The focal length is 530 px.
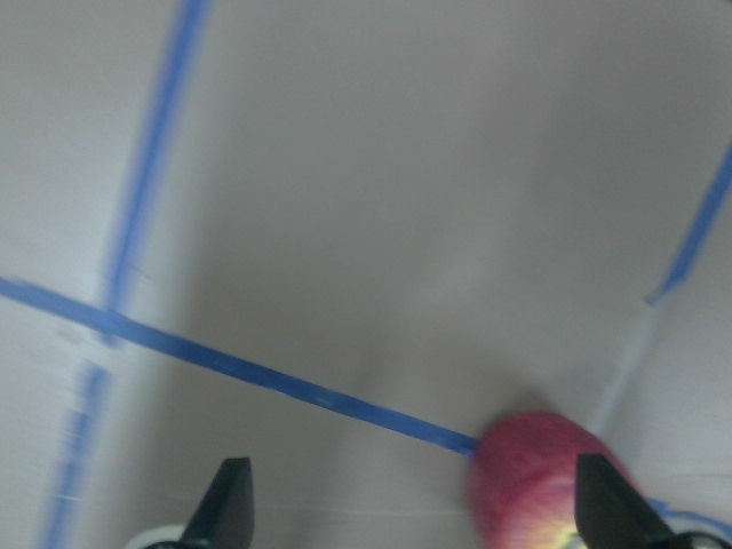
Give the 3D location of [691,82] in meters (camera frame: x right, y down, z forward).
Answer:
(0.147, -0.088, 0.241)

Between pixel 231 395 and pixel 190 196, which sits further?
pixel 231 395

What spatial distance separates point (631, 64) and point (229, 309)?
0.701ft

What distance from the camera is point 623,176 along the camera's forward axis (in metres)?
0.248

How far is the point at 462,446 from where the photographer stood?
270 millimetres

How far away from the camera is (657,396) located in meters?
0.272

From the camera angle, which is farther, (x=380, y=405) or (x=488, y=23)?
(x=380, y=405)

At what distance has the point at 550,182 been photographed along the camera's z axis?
24.6 cm

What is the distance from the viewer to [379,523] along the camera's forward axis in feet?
0.905

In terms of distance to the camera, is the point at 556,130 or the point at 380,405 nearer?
the point at 556,130

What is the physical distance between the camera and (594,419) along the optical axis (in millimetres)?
272

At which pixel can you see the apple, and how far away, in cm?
(549, 486), 22.6 cm

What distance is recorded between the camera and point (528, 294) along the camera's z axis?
0.840ft

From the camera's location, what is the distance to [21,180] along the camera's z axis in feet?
0.747

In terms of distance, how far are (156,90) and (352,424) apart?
6.98 inches

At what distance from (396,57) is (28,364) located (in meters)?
0.217

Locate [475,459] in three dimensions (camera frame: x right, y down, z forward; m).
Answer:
(0.053, 0.092, 0.266)

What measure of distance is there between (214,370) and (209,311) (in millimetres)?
29
